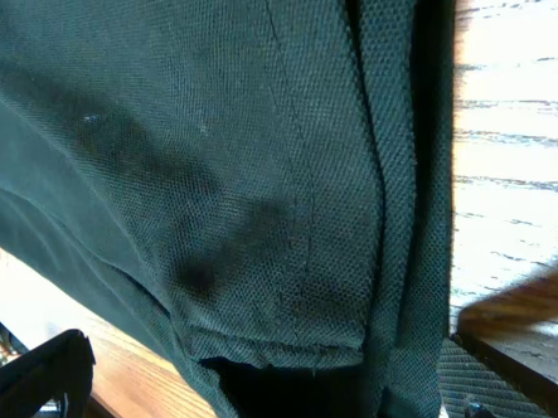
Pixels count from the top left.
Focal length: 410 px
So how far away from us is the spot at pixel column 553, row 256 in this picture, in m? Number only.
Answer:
0.079
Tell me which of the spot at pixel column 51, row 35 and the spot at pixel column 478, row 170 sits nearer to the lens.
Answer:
spot at pixel column 478, row 170
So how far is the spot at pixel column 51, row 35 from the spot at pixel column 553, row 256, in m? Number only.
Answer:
0.148
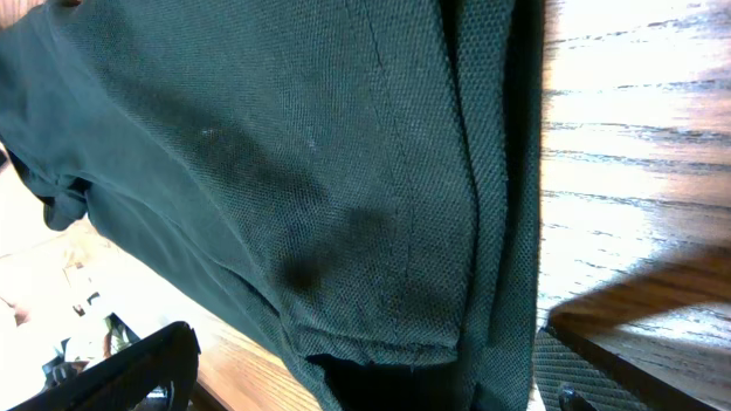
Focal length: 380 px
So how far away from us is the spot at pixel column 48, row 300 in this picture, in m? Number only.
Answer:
0.801
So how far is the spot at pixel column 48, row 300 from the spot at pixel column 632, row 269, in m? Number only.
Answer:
1.045
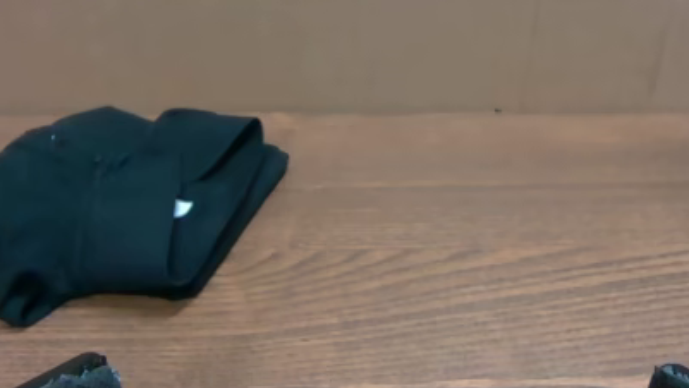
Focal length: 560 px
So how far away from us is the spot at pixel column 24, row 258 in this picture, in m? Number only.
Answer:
0.350
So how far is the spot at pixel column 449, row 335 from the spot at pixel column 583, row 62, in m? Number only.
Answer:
0.399
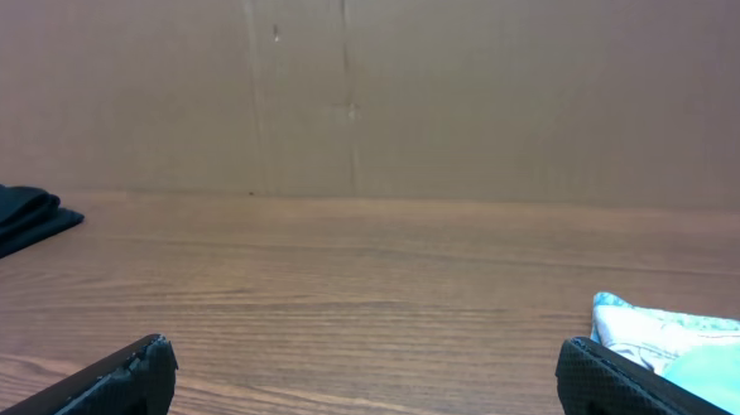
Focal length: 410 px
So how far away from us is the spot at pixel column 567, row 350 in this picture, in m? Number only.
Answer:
0.092
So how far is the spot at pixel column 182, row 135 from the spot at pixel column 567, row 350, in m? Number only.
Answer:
0.698
